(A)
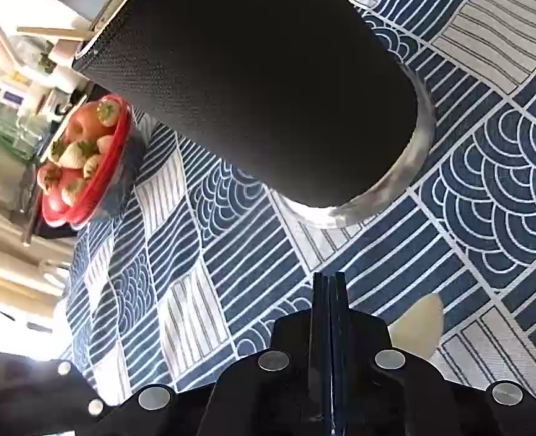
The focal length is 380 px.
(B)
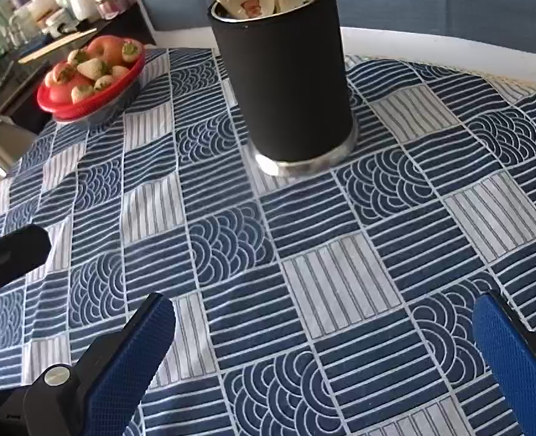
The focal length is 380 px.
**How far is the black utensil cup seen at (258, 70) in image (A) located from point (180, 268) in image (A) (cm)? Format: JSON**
{"estimate_cm": 21.5}

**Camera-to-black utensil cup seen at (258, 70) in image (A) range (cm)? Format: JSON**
{"estimate_cm": 13.2}

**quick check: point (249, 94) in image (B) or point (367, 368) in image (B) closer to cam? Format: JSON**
{"estimate": "point (367, 368) in image (B)"}

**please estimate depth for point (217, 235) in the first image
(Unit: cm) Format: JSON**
{"estimate_cm": 29.1}

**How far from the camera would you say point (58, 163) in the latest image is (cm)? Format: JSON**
{"estimate_cm": 49.7}

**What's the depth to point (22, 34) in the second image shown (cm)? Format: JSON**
{"estimate_cm": 73.4}

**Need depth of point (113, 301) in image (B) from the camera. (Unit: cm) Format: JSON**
{"estimate_cm": 33.6}

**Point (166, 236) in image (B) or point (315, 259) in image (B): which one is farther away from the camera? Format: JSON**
{"estimate": "point (166, 236) in image (B)"}

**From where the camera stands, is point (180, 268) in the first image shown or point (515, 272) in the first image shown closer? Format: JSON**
{"estimate": "point (515, 272) in the first image shown"}

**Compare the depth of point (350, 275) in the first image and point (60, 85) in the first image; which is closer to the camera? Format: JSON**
{"estimate": "point (350, 275) in the first image"}

